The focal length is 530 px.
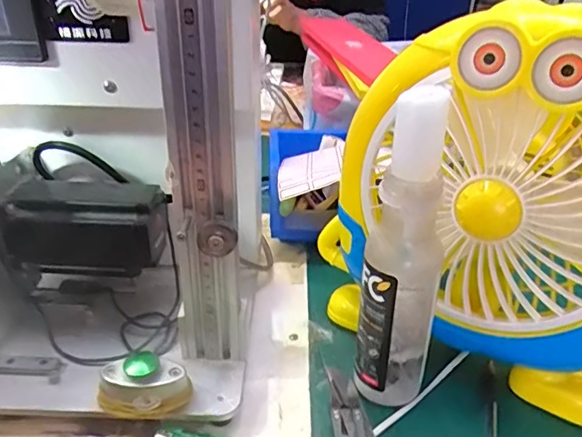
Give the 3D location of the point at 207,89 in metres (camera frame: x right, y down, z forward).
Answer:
(-0.048, -0.075, 0.303)

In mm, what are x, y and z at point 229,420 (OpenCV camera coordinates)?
(-43, 142, 371)

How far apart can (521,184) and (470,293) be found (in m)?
0.089

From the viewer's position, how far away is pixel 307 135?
698 mm

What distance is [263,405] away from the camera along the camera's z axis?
39.5cm

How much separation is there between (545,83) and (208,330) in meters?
0.279

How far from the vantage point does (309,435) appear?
1.220 ft

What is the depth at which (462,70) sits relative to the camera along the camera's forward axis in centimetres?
33.2

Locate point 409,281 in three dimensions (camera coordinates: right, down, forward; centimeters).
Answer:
(7.7, 4.1, 34.0)

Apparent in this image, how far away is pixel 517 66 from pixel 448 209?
10.1cm

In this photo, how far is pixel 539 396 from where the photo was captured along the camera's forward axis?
39.7 centimetres

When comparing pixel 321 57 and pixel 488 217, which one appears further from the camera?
pixel 321 57

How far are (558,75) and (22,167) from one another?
15.56 inches

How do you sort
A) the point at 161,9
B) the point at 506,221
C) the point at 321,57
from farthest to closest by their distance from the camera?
the point at 321,57 > the point at 506,221 > the point at 161,9

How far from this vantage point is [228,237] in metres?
0.332

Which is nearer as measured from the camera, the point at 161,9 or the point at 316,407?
the point at 161,9

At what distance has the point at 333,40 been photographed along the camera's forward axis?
87.9 cm

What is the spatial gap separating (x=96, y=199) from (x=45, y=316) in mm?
109

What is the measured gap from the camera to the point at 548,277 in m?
0.351

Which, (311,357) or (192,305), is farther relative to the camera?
(311,357)

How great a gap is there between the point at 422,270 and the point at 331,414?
129 millimetres

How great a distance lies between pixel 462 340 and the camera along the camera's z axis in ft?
1.286

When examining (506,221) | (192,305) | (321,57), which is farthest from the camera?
(321,57)
